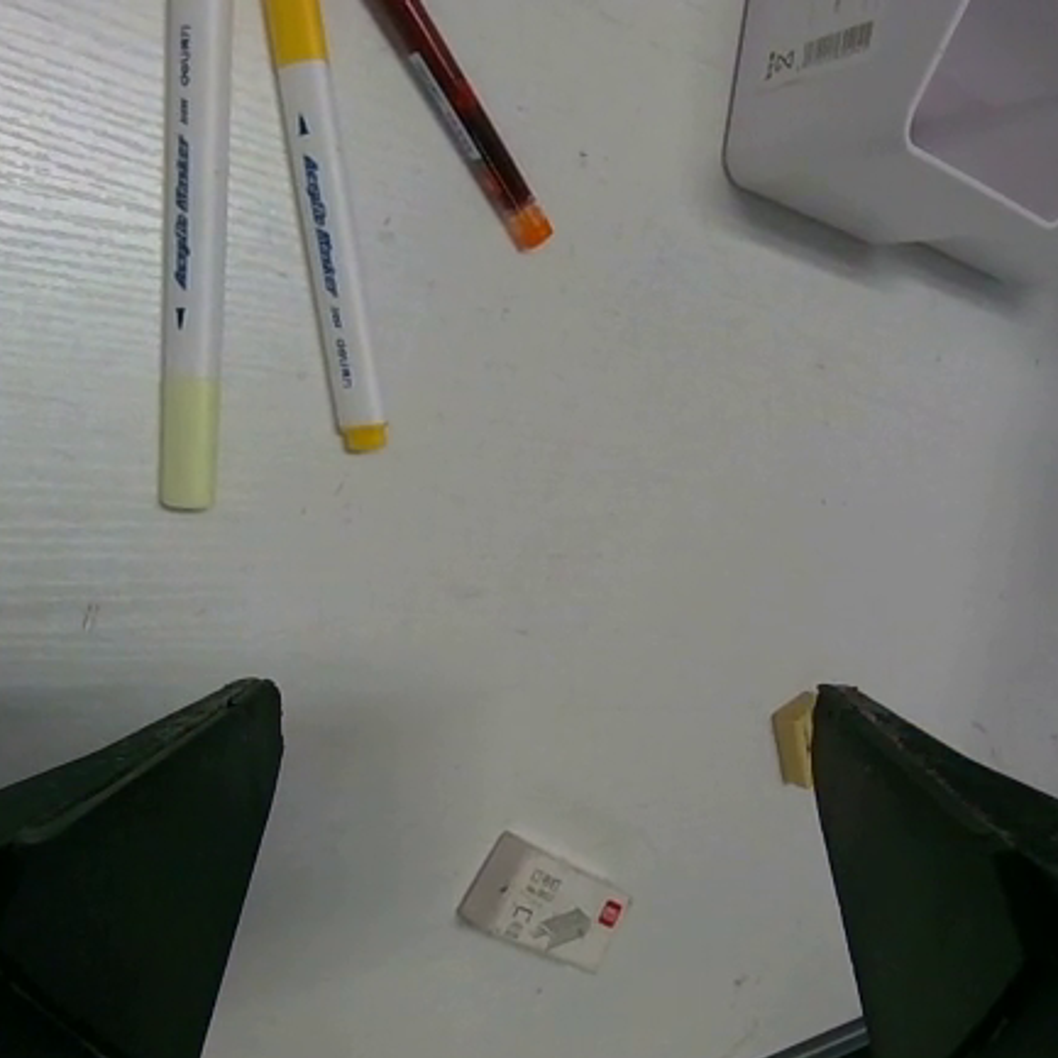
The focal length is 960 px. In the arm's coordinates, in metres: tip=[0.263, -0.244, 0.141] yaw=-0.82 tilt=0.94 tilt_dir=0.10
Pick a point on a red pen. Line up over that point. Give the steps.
Red pen: pixel (443, 84)
Going straight down, the gripper lands at: (240, 590)
Offset right in the image ≈ 0.056 m
Offset up in the image ≈ 0.129 m
Image right, in the arm's axes = (cos(yaw), sin(yaw)) = (cos(-0.82), sin(-0.82)) = (0.682, -0.731)
Image up, in the arm's axes = (-sin(yaw), cos(yaw)) = (0.731, 0.682)
Move = offset right × image right + offset up × image up = 0.056 × (0.682, -0.731) + 0.129 × (0.731, 0.682) = (0.132, 0.047) m
Target = tip + move = (0.263, -0.244) + (0.132, 0.047) = (0.395, -0.197) m
Distance to move = √(0.132² + 0.047²) = 0.140 m
Lined up to begin with (within 0.02 m)? 0.140 ≥ 0.02, so no
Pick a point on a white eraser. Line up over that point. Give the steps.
White eraser: pixel (536, 902)
Going straight down, the gripper lands at: (240, 590)
Offset right in the image ≈ 0.082 m
Offset up in the image ≈ -0.108 m
Image right, in the arm's axes = (cos(yaw), sin(yaw)) = (cos(-0.82), sin(-0.82)) = (0.682, -0.731)
Image up, in the arm's axes = (-sin(yaw), cos(yaw)) = (0.731, 0.682)
Move = offset right × image right + offset up × image up = 0.082 × (0.682, -0.731) + (-0.108) × (0.731, 0.682) = (-0.023, -0.134) m
Target = tip + move = (0.263, -0.244) + (-0.023, -0.134) = (0.240, -0.378) m
Distance to move = √((-0.023)² + (-0.134)²) = 0.136 m
Lined up to begin with (within 0.02 m)? 0.136 ≥ 0.02, so no
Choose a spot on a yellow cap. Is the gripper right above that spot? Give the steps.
Yellow cap: pixel (189, 401)
Going straight down, the gripper lands at: (240, 590)
Offset right in the image ≈ -0.012 m
Offset up in the image ≈ 0.048 m
Image right, in the arm's axes = (cos(yaw), sin(yaw)) = (cos(-0.82), sin(-0.82)) = (0.682, -0.731)
Image up, in the arm's axes = (-sin(yaw), cos(yaw)) = (0.731, 0.682)
Move = offset right × image right + offset up × image up = -0.012 × (0.682, -0.731) + 0.048 × (0.731, 0.682) = (0.027, 0.042) m
Target = tip + move = (0.263, -0.244) + (0.027, 0.042) = (0.290, -0.202) m
Distance to move = √(0.027² + 0.042²) = 0.050 m
Lined up (within 0.02 m)? 0.050 ≥ 0.02, so no
